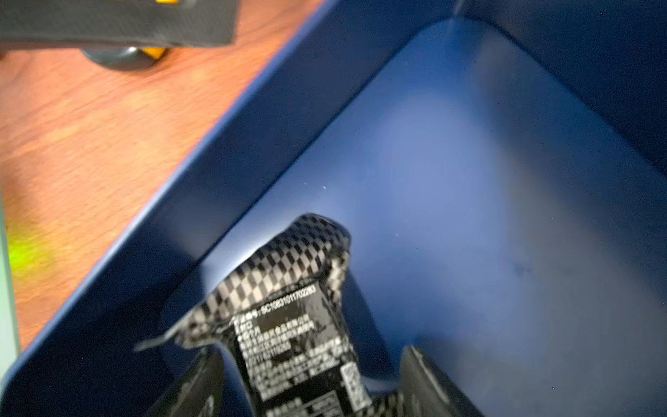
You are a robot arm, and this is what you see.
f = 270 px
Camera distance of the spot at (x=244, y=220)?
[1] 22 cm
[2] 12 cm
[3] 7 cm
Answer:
2
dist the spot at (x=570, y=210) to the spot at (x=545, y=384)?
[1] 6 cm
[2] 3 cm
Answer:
1
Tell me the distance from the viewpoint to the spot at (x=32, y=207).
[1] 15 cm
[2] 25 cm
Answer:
1
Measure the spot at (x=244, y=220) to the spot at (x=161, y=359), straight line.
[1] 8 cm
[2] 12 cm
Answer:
1
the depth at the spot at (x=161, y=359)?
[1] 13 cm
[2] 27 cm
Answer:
1
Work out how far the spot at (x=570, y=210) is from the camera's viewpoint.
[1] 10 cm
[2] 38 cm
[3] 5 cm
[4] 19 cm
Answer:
1
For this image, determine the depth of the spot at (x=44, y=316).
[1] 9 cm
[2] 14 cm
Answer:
2
